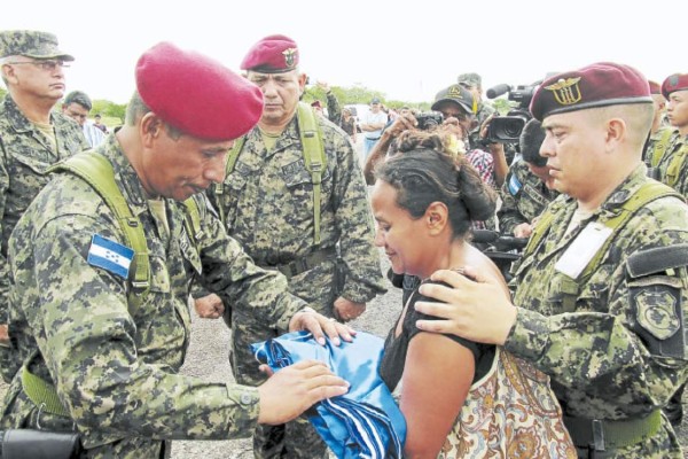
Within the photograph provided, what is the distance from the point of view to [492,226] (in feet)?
17.3

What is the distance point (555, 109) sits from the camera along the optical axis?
208 cm

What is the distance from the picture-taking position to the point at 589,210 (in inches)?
82.6

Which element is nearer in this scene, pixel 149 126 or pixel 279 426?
pixel 149 126

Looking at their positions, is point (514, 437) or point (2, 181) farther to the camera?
point (2, 181)

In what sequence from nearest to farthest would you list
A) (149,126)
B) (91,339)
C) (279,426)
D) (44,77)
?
(91,339), (149,126), (279,426), (44,77)

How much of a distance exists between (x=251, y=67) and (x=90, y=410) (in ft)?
7.69

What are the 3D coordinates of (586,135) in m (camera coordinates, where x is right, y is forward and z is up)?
(0.85, 1.99, 0.33)

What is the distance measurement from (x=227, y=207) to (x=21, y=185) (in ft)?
4.90

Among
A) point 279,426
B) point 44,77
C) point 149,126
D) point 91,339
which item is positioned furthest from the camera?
point 44,77

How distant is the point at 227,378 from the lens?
4812 millimetres

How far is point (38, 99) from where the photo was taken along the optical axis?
4.30 metres

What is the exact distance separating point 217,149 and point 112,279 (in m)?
0.52

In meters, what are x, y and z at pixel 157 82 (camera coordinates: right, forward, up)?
(-0.56, 1.70, 0.44)

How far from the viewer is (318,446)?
125 inches

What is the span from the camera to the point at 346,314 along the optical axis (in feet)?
11.4

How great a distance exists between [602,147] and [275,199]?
74.1 inches

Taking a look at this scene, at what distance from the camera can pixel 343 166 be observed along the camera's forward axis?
11.3 ft

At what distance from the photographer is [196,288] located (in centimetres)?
346

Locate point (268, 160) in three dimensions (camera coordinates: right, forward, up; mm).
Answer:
(-443, 3367, 409)

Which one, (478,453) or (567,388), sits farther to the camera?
(567,388)

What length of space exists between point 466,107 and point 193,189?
12.1 feet

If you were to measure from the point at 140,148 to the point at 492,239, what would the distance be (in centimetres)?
185
